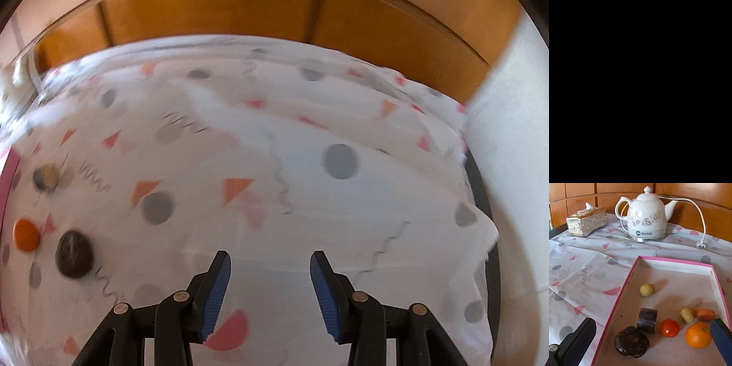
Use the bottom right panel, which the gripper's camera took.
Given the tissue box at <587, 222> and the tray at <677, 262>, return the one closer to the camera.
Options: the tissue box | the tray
the tray
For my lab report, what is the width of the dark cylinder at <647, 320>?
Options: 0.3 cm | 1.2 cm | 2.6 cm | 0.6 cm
2.6 cm
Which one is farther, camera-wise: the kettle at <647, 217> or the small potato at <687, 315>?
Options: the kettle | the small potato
the kettle
